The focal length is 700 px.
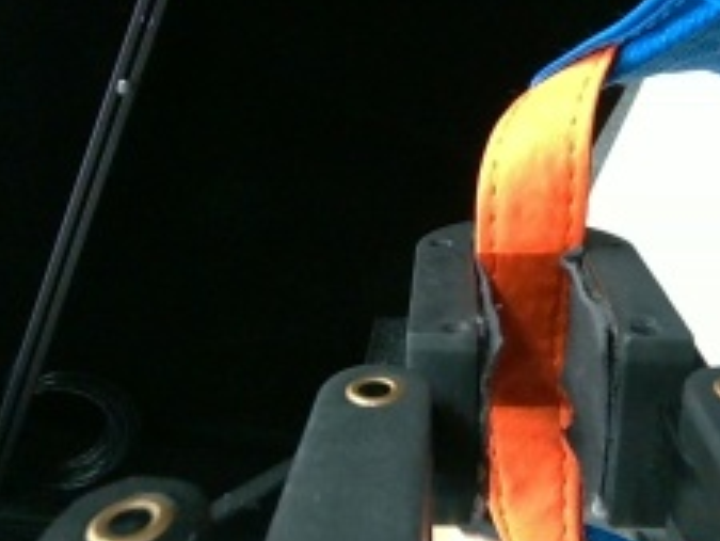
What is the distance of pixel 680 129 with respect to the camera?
0.527m

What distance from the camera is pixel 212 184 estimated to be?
118.6 centimetres

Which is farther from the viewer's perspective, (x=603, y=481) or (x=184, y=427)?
(x=184, y=427)

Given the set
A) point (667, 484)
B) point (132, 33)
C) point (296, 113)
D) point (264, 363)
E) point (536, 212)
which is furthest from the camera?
point (264, 363)

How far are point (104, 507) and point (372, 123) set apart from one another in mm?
1161

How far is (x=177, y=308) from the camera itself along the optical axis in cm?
127.1

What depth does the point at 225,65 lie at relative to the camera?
1.108m

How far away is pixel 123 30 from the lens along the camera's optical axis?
1.046m

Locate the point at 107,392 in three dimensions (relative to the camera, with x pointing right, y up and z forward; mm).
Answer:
(-436, -211, 1300)

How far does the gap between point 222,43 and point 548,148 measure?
3.529ft

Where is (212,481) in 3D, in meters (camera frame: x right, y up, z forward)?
(-0.283, -0.416, 1.443)

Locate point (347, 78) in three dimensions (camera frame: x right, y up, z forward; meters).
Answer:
(-0.018, 0.318, 1.151)

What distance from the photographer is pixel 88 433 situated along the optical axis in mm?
1342

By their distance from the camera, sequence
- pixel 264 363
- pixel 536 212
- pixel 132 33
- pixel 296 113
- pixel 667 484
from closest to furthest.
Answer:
1. pixel 667 484
2. pixel 536 212
3. pixel 132 33
4. pixel 296 113
5. pixel 264 363

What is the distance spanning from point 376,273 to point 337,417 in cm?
124.6

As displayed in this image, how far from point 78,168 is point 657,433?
1.142 meters

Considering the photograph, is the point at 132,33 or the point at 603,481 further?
the point at 132,33

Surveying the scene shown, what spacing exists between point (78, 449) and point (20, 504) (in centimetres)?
12.6

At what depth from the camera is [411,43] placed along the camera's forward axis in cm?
114.3

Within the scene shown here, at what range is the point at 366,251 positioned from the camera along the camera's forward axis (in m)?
1.291

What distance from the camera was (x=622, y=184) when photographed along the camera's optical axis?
57.8 centimetres

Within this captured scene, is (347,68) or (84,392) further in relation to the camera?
(84,392)

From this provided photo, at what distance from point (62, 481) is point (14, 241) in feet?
1.499
